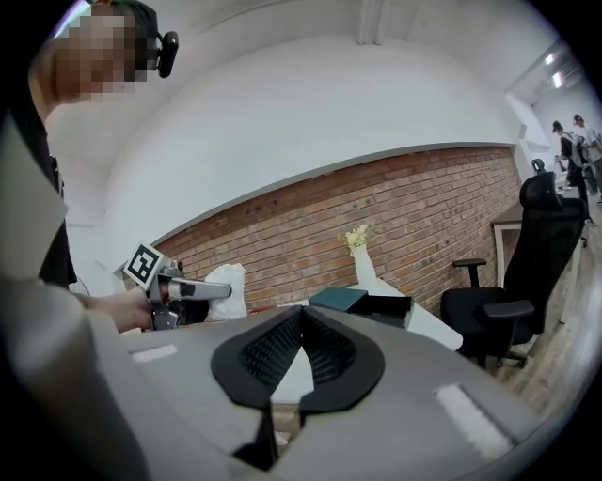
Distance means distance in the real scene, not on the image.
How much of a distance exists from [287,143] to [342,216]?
52.7cm

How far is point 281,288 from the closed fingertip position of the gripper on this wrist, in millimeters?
796

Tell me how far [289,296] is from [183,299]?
71.6cm

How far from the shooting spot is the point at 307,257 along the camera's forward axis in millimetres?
831

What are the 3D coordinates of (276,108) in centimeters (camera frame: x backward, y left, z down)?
(-71.5, 17.5, -83.6)

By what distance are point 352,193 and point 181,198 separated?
3.745 feet

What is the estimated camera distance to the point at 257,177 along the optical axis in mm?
722

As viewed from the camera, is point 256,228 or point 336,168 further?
point 256,228

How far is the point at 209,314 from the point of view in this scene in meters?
0.230

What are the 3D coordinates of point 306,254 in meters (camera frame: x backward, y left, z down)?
(-0.832, -0.017, 0.094)

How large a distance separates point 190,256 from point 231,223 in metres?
0.475

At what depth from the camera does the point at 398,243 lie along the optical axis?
0.771 meters

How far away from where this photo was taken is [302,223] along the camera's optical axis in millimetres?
836

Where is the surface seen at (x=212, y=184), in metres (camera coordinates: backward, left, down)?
(-0.756, 0.561, -0.331)

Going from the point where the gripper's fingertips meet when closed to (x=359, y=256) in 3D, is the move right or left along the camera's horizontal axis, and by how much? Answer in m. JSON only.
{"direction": "right", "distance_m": 0.286}

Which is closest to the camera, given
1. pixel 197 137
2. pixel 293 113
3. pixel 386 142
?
pixel 386 142

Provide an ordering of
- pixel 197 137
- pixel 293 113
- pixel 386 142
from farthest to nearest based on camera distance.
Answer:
1. pixel 197 137
2. pixel 293 113
3. pixel 386 142

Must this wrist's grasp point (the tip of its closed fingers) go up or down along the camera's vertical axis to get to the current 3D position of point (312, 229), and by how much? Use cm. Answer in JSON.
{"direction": "up", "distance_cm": 10.3}

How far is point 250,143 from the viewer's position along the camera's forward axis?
0.730 m

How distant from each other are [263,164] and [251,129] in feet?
0.974

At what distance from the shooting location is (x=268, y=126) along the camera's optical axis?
719mm

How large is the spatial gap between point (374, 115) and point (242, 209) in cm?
103.3

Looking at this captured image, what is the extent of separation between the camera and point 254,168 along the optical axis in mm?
724

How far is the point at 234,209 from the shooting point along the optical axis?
88.6cm

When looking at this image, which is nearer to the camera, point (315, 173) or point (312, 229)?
point (315, 173)

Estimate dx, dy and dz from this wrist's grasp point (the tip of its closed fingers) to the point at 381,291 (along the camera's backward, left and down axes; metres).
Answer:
(-0.502, -0.382, 0.205)
